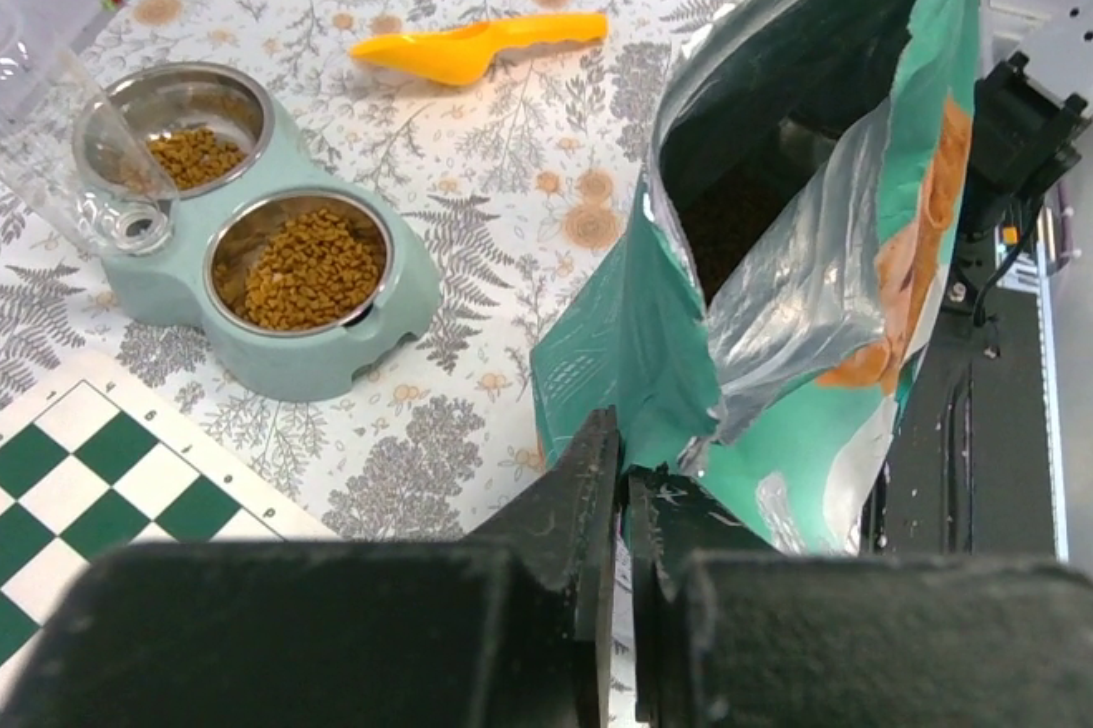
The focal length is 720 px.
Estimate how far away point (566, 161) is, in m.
0.601
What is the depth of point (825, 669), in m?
0.031
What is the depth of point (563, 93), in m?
0.637
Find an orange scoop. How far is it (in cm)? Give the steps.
Pixel: (475, 45)
Opposite edges: (382, 66), (607, 34)
Span in the image = sqrt((607 - 382)^2 + (66 - 34)^2) = 227 px
True span ≈ 20.6 cm
Depth = focal length * true span / span in the image = 720 * 20.6 / 227 = 65.3 cm
